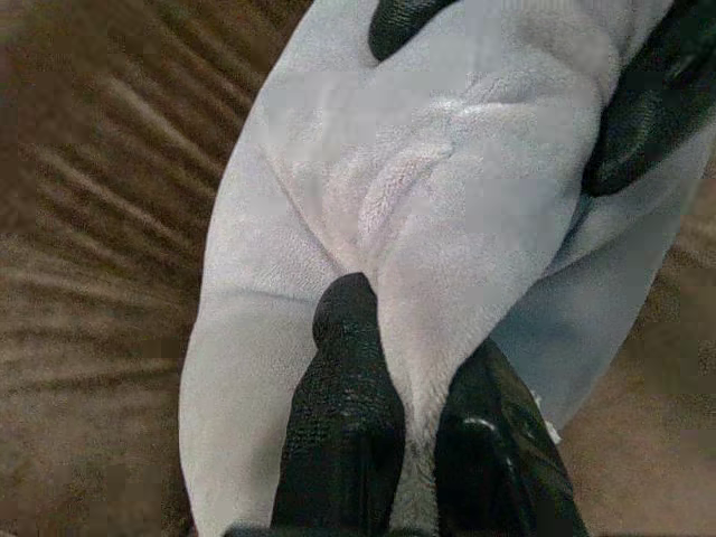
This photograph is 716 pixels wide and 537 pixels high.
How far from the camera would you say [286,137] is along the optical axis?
0.378ft

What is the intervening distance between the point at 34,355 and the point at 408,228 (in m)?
0.514

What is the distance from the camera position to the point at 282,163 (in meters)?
0.116

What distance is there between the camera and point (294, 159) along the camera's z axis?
0.364 feet

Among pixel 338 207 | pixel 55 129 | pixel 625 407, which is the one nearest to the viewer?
pixel 338 207

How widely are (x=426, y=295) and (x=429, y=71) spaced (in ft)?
0.157

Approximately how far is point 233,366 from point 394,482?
0.180ft

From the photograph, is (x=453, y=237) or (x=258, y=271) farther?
(x=258, y=271)

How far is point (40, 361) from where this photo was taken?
1.483 ft

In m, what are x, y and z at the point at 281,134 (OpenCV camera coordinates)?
(-0.021, -0.034, 0.117)

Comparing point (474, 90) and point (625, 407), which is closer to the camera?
point (474, 90)

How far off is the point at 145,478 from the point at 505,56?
540 mm

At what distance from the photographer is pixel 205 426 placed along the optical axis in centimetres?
10.1

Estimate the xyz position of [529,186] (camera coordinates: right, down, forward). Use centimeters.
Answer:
(2.7, -1.3, 7.3)

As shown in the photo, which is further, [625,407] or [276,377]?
[625,407]

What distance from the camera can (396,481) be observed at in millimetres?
60

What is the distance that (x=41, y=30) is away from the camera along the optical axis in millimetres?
430

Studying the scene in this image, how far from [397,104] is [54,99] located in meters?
0.489

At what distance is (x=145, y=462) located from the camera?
48.4 cm

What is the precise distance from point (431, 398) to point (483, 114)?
0.156 ft

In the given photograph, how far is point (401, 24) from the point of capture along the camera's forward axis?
9.7 cm

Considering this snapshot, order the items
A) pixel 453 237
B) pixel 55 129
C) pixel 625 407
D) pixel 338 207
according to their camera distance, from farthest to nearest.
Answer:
pixel 55 129 → pixel 625 407 → pixel 338 207 → pixel 453 237

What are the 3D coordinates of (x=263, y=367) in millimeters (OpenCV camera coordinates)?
(-22, 22, 100)
